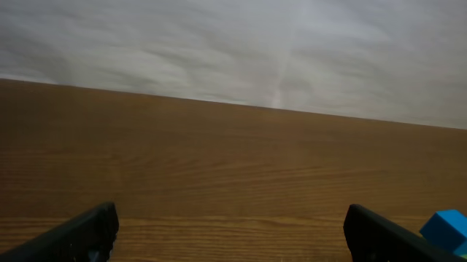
[request] What's the left-right and up-down distance between where the gripper is pointing and the blue cube?
[reply] The move is 21.1 centimeters right and 10.9 centimeters down.
[request] Suppose you drive the end effector forward by 5 centimeters. Would you still come up short of the blue cube? Yes or no?
[reply] Yes.
